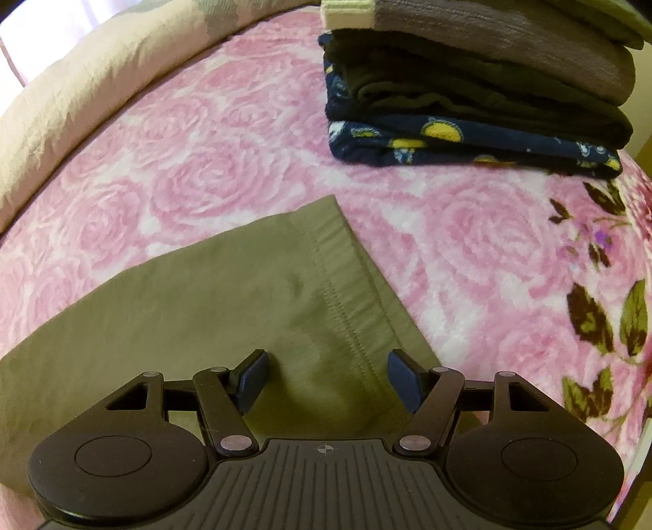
distance from camera to the point at (250, 110)? A rough figure will do. 285 mm
need distance the point at (110, 320) to the point at (477, 67)
A rough figure will do. 331 mm
What's the length of the vector from the point at (288, 178) to the point at (269, 336)? A rough figure will do. 130 mm
Estimate how far from the lens the point at (387, 30) is. A rough figure will do. 144 mm
How far is the point at (329, 398) from me, looking through this camera? A rough figure will do. 161 mm
Tell me how far into the scene the point at (288, 178) sits, measured from the camera. A rough figure will do. 238 mm
how far away is the point at (269, 336) from the camera in this shot
A rough figure will do. 181 mm
